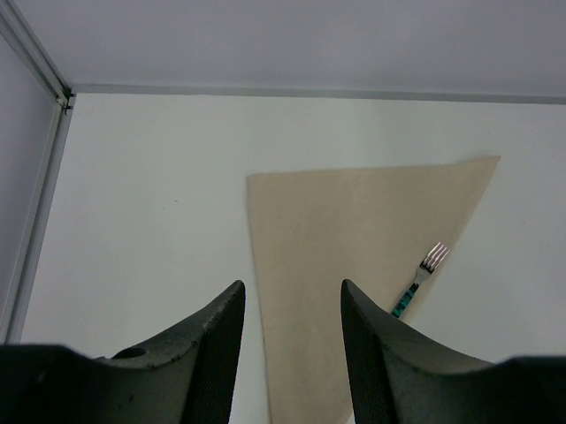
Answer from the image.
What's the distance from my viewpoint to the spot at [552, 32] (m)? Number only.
0.597
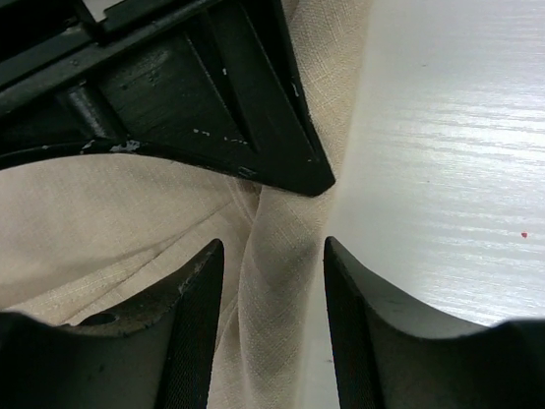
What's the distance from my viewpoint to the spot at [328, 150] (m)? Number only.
0.169
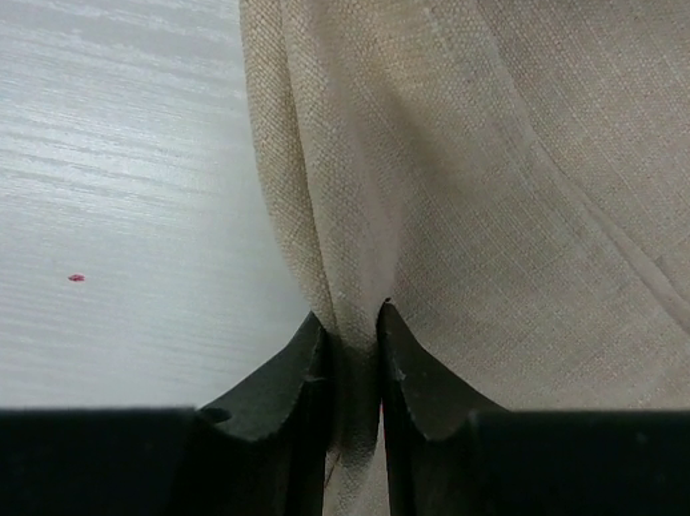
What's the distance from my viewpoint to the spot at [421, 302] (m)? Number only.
0.147
